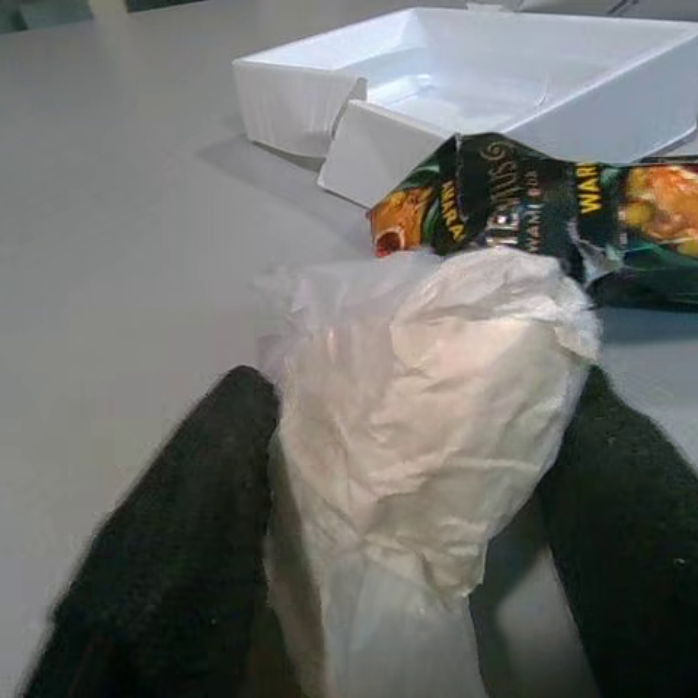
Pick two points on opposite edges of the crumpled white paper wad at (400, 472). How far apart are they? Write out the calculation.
Physical span ≈ 3.8 cm
Endpoints: (270, 473), (545, 472)
Span in the image = √((545 - 270)² + (473 - 472)²) = 275 px
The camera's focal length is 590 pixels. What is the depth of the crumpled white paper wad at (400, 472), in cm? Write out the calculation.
Distance from the camera = focal length · physical span / span in the image = 590 · 3.8 / 275 = 8.2 cm
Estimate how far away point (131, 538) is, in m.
0.064
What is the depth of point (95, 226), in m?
0.230
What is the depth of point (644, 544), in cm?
6.4
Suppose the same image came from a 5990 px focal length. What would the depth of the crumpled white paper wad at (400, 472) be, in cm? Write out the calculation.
Distance from the camera = focal length · physical span / span in the image = 5990 · 3.8 / 275 = 82.8 cm
